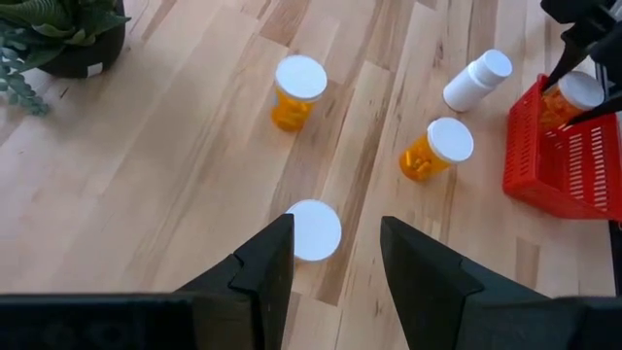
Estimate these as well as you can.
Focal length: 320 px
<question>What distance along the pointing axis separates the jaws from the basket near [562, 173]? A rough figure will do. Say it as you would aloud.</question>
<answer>two hundred seventy-nine millimetres</answer>
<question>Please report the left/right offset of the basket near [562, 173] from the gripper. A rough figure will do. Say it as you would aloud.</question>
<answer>right: three hundred six millimetres</answer>
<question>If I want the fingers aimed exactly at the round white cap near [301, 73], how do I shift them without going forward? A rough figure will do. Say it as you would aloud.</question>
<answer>left: twenty-one millimetres, up: forty-eight millimetres</answer>
